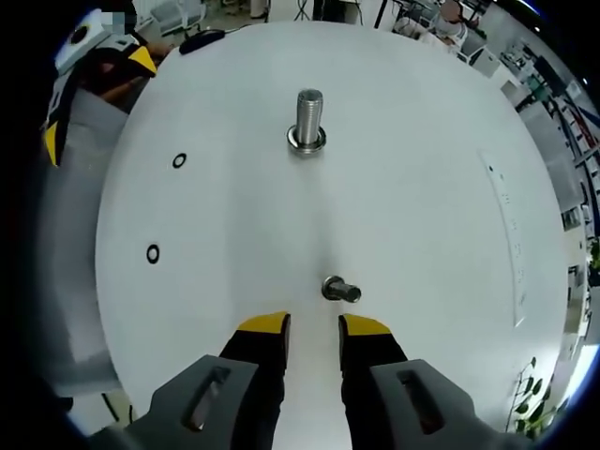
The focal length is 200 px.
[INFO] pixel (150, 178) depth value: 16.7 centimetres
[INFO] camera-nearest of pixel (247, 71) and pixel (277, 241): pixel (277, 241)
[INFO] distance from camera to pixel (232, 166): 17.3 centimetres
[INFO] real distance pixel (247, 71) to pixel (157, 196): 21.2 centimetres
